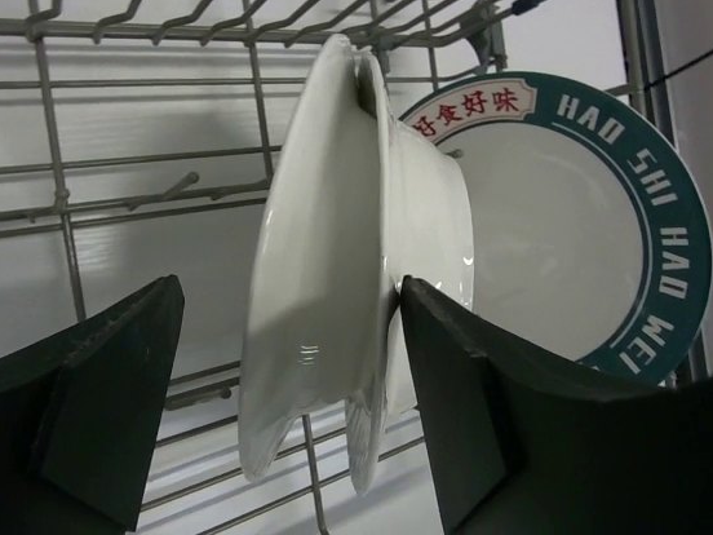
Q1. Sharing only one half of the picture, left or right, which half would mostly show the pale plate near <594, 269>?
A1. right

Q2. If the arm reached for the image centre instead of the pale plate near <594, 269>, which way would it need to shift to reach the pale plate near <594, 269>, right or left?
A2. right

